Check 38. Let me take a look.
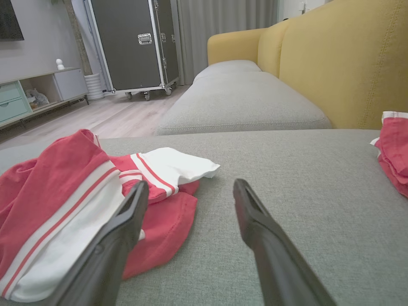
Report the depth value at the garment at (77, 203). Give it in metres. I'd say 0.19 m.
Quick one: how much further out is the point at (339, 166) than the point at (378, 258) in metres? Estimated 0.13 m.
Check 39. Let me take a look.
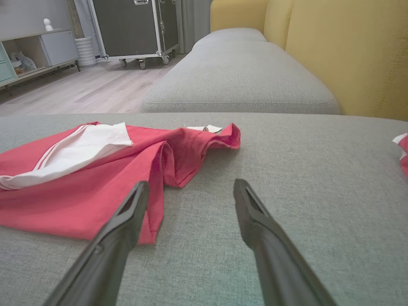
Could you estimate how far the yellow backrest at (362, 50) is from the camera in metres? Around 0.53 m.
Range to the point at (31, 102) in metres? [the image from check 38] Close to 2.19 m.
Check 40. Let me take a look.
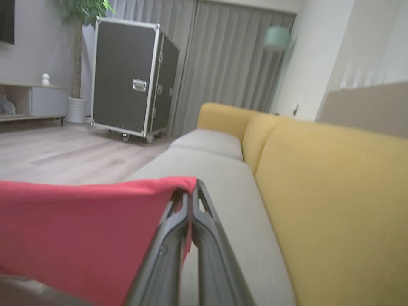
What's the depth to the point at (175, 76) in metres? The depth is 3.11 m.
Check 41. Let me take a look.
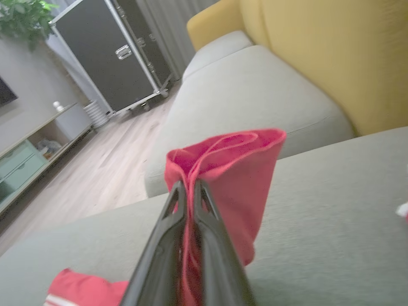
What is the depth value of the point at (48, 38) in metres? Somewhere near 2.82 m.
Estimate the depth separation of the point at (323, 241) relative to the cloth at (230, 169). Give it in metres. The point at (323, 241) sits 0.10 m further back.
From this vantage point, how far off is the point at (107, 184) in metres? The camera is 1.46 m from the point at (107, 184).
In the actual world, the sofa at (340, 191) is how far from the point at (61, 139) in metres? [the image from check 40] About 2.46 m apart.
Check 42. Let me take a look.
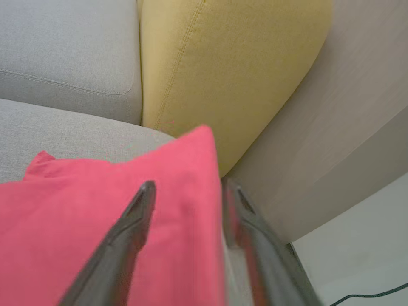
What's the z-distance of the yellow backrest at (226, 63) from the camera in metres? About 0.41 m.
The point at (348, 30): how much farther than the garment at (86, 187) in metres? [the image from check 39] The gap is 0.42 m.
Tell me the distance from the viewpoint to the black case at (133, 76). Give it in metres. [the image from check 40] The black case at (133, 76) sits about 2.31 m away.
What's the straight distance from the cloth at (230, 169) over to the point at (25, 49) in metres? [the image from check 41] I get 3.75 m.
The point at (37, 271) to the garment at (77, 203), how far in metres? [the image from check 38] That's roughly 0.07 m.
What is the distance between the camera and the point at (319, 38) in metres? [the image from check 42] It's 0.43 m away.
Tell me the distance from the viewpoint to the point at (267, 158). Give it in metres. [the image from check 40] Around 1.17 m.
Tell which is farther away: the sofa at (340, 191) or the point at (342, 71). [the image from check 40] The point at (342, 71) lies farther out.
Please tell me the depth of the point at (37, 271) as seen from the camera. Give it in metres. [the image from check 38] The point at (37, 271) sits about 0.16 m away.
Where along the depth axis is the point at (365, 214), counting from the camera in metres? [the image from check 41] I'd estimate 0.23 m.
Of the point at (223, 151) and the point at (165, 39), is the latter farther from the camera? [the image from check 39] Yes.
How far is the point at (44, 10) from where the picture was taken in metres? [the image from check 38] The camera is 2.58 m from the point at (44, 10).
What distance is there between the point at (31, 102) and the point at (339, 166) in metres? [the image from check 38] I get 2.88 m.
